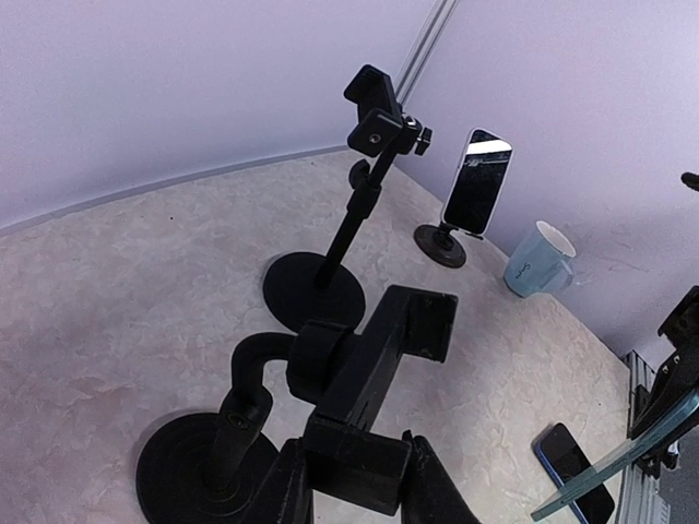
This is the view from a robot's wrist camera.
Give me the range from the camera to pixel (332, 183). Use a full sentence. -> The distance from the camera to pixel (332, 183) is 0.61 meters.
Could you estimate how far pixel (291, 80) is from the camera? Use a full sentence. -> Looking through the camera, pixel (291, 80) is about 0.53 meters away.
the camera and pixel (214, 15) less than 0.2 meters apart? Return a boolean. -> False
